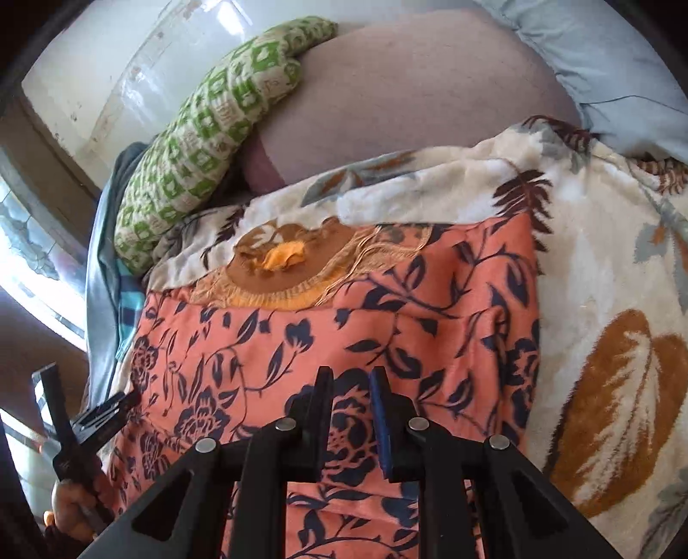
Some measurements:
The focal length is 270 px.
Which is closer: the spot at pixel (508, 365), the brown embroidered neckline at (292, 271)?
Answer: The spot at pixel (508, 365) is nearer.
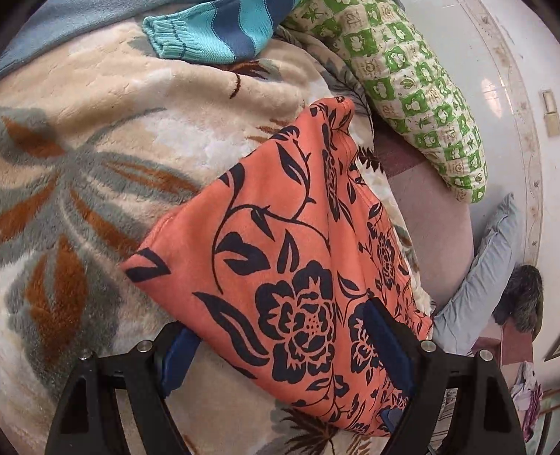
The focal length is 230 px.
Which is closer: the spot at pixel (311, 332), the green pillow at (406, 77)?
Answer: The spot at pixel (311, 332) is nearer.
